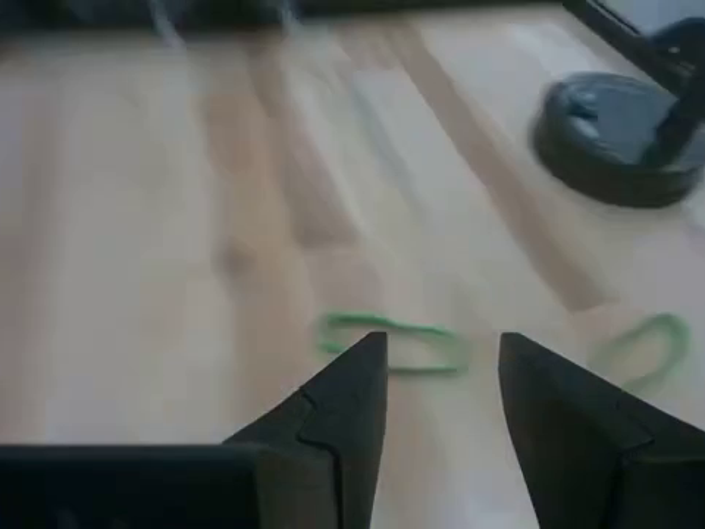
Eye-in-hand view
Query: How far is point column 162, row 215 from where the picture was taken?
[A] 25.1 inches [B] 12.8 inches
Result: [B] 12.8 inches
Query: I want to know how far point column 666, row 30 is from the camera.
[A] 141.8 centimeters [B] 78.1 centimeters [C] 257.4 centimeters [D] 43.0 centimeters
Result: [D] 43.0 centimeters
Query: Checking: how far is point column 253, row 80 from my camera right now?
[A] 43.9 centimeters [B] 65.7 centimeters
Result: [A] 43.9 centimeters
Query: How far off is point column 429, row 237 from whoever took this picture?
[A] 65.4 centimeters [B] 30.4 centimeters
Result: [B] 30.4 centimeters
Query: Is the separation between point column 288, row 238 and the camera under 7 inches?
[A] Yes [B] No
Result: [B] No
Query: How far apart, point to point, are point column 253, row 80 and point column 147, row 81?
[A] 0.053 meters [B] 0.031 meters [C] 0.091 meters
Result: [C] 0.091 meters
